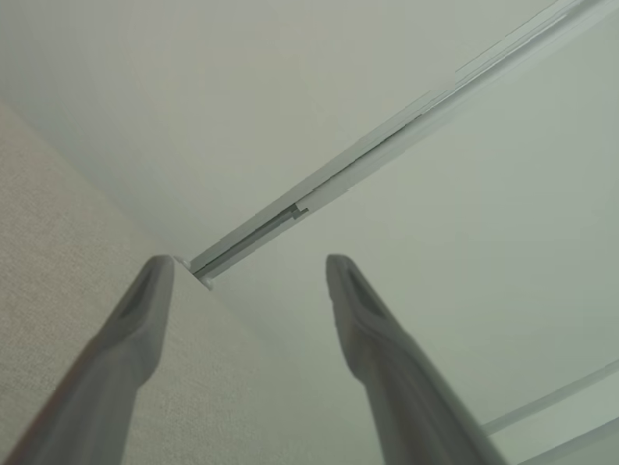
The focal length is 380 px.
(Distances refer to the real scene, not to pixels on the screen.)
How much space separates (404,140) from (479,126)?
14.4 centimetres

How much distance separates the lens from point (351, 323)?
8.5 centimetres

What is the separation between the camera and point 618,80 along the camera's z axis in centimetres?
78.7

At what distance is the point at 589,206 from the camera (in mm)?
923

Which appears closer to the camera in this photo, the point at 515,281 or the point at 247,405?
the point at 247,405

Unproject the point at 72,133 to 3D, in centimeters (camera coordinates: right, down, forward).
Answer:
(-39.3, -16.7, 59.0)

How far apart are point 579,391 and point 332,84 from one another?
3.993 feet

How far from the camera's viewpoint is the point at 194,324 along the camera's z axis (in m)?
0.383

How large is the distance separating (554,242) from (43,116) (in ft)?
3.549

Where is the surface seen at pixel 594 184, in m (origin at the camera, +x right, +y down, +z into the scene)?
(0.608, -0.102, 0.896)

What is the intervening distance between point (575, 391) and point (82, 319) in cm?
143.9

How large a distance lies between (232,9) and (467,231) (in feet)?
2.125

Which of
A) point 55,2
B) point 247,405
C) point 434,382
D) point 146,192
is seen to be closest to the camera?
point 434,382

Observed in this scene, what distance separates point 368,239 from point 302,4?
46.0cm

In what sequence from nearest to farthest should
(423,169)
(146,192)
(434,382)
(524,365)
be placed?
(434,382)
(146,192)
(423,169)
(524,365)

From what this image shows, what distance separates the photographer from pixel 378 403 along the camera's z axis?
74 millimetres

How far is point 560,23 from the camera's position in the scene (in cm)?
70.0

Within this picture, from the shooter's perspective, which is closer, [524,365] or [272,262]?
[272,262]

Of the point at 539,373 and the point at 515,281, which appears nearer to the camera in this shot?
the point at 515,281

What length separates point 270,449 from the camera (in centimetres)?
36.6

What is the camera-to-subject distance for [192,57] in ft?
1.918

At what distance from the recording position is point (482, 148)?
792 mm

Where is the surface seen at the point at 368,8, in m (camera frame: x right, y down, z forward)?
(0.091, -0.351, 0.617)
